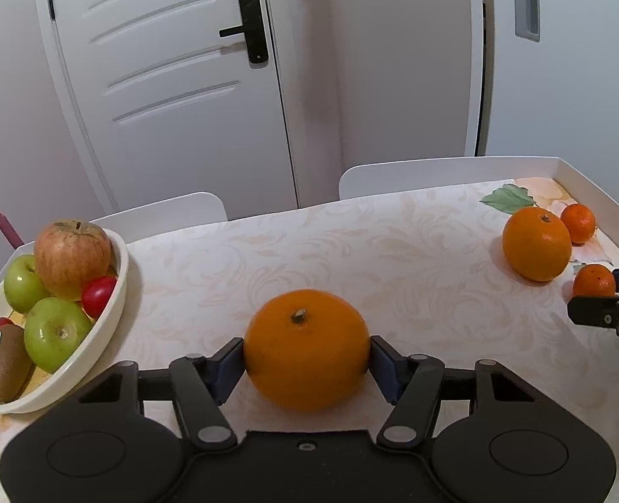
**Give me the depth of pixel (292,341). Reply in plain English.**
The camera is separated from pixel (292,341) by 12.0 cm.

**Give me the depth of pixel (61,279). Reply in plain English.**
The camera is separated from pixel (61,279) by 17.8 cm.

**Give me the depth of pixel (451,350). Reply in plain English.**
The camera is separated from pixel (451,350) by 16.1 cm.

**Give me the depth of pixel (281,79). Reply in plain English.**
The camera is separated from pixel (281,79) by 95.8 cm.

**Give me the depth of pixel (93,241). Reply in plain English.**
The camera is separated from pixel (93,241) by 20.1 cm.

